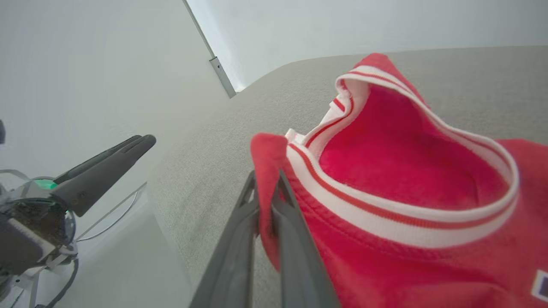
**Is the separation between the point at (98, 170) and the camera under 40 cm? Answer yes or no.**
yes

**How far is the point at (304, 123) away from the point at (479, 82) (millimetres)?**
Close to 189 mm.

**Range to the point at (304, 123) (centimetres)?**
I'd estimate 28.6 cm.

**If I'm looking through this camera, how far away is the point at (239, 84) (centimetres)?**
Around 107.3 cm.

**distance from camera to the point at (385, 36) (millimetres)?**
I'd say 504 mm.

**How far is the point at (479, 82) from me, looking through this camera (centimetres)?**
Its depth is about 20.5 cm.

